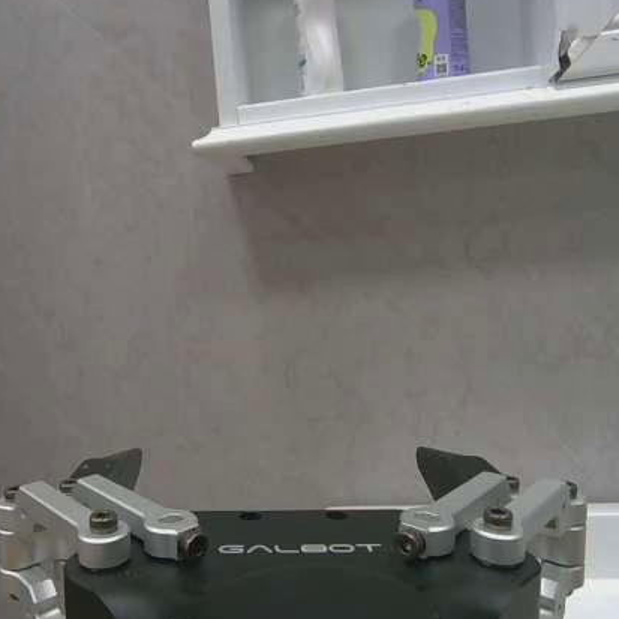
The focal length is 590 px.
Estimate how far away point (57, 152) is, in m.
0.659
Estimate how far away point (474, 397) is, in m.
0.602
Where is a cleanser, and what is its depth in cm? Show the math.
Pixel: (315, 24)
Opposite edges: (296, 27), (337, 23)
Size in the image = √((337 - 296)² + (27 - 23)²) = 41 px
Physical size ≈ 3.6 cm
Distance from the camera = focal length · physical size / size in the image = 590 · 3.6 / 41 = 51.8 cm
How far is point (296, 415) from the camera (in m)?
0.639
